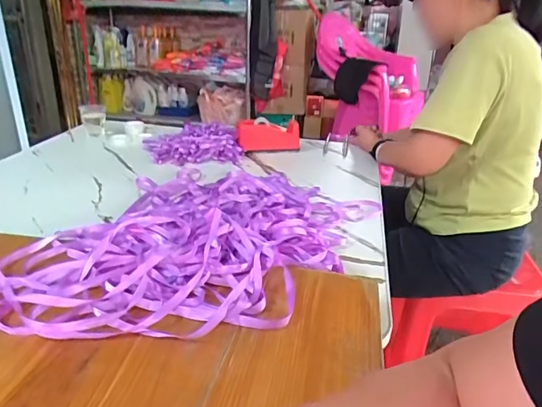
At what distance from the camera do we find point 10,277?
1.659 feet

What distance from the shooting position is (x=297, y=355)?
1.409 feet

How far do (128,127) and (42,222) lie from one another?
526 millimetres

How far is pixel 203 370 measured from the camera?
407 millimetres

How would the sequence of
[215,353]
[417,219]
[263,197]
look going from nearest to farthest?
1. [215,353]
2. [263,197]
3. [417,219]

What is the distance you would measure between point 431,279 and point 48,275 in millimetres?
796

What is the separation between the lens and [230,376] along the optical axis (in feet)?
1.322

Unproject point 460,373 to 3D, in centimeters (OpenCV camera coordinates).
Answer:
(12.6, 11.3, 30.7)

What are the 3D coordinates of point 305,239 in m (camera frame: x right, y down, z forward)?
(0.046, 0.048, 0.614)

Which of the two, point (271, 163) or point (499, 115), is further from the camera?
point (271, 163)

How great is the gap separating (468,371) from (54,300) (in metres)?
0.375

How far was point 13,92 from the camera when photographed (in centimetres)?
190.8

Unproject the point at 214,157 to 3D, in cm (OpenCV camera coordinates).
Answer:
(-13.1, -10.7, 106.9)

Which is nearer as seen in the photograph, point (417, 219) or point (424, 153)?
point (424, 153)

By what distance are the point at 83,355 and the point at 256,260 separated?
0.656 ft

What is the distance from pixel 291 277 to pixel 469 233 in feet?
2.018

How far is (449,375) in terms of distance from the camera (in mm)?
312

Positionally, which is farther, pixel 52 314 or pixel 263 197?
pixel 263 197

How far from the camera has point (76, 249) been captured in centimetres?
55.7

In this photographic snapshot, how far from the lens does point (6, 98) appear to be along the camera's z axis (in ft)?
6.342

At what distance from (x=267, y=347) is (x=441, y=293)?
2.378 feet

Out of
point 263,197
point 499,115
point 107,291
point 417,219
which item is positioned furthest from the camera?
point 417,219

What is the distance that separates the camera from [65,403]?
36.8 centimetres
